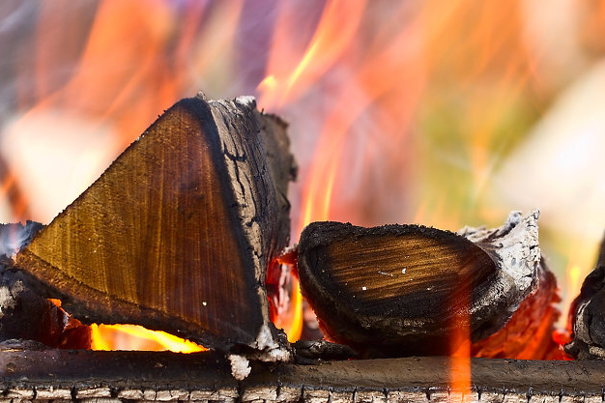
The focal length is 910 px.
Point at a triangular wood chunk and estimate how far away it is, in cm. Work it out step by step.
Pixel: (179, 229)
Edges: (71, 312), (286, 146)
Apparent size = sqrt((286 - 71)^2 + (312 - 146)^2) = 272 px
Physical size ≈ 8.7 cm
Depth = focal length * physical size / apparent size = 910 * 8.7 / 272 = 29.1 cm
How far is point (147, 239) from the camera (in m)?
0.290
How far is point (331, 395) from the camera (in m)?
0.304
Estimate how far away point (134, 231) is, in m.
0.290
